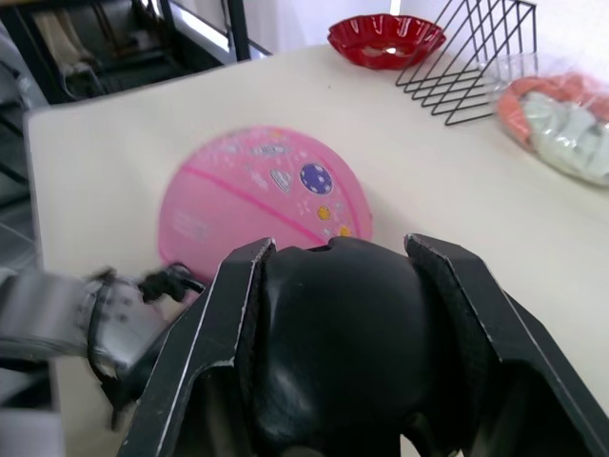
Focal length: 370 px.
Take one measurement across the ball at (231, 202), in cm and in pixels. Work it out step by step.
Physical size ~ 15.8 cm
Edges: (159, 221), (352, 172)
Size in pixels = sqrt((352 - 159)**2 + (221 - 172)**2) = 199 px
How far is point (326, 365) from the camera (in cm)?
6.1
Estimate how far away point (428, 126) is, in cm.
58.2
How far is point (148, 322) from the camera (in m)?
0.27
